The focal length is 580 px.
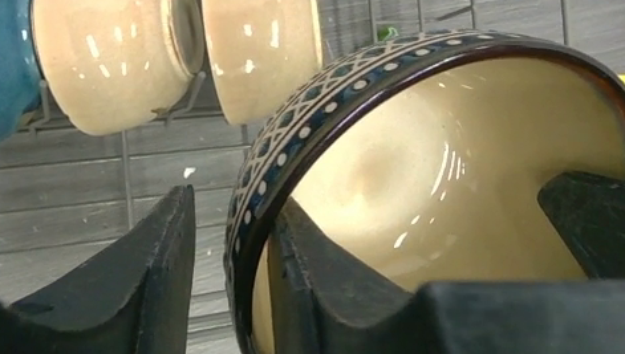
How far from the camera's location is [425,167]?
0.621ft

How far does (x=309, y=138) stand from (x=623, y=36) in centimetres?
58.2

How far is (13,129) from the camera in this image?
0.296 metres

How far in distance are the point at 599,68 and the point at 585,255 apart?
0.061 metres

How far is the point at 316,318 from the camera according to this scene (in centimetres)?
7.5

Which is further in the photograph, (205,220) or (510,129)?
(205,220)

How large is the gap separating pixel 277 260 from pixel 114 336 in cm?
5.5

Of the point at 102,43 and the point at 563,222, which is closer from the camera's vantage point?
the point at 563,222

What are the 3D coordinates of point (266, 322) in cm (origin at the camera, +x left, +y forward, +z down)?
(1.1, 13.6, 3.4)

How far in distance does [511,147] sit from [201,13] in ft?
0.663

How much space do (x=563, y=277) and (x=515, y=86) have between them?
0.064 m

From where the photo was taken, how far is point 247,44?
313mm

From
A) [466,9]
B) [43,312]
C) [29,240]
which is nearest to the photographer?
[43,312]

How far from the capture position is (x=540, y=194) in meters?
0.179

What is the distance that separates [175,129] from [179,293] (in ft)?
1.029

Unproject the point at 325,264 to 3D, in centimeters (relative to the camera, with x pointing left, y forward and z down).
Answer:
(-0.2, 9.6, 1.4)

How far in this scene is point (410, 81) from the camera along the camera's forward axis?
4.64 inches

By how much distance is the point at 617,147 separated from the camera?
157mm

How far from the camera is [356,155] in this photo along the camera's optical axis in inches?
7.08

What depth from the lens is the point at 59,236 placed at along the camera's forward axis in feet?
1.284

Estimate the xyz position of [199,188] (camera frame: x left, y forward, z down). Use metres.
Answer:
(0.087, 0.432, 0.009)

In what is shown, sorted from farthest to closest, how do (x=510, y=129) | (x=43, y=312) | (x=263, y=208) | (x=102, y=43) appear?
(x=102, y=43) → (x=510, y=129) → (x=263, y=208) → (x=43, y=312)

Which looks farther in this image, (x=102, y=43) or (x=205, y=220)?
(x=205, y=220)
